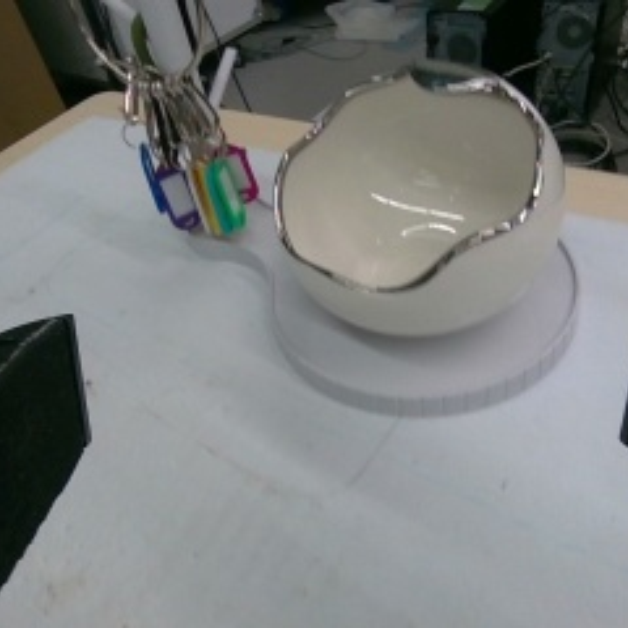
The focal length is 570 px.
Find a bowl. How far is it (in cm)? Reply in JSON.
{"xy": [417, 187], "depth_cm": 31.3}
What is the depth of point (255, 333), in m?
0.331
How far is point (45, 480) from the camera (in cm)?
7.9
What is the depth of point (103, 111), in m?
0.656
